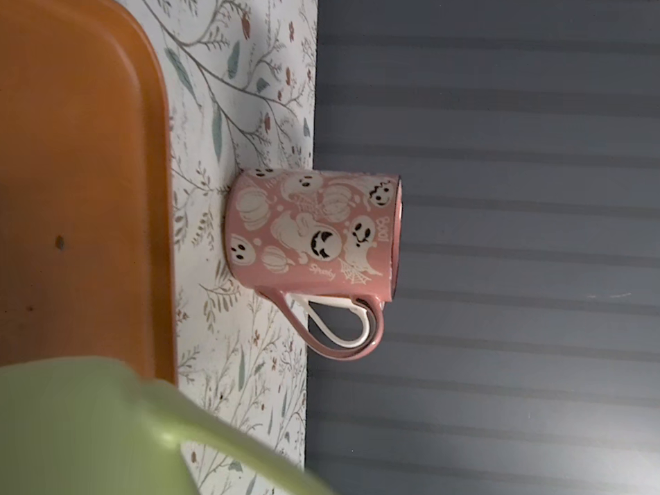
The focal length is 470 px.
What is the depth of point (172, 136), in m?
0.248
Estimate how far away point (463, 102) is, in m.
0.575
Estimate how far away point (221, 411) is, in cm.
33.5
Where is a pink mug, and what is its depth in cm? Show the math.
Position in the image: (309, 223)
Edge pixels: (227, 259), (397, 269)
Span in the image = sqrt((397 - 227)**2 + (269 - 259)**2) = 170 px
Actual span ~ 11.6 cm
Depth = focal length * actual span / span in the image = 470 * 11.6 / 170 = 32.1 cm
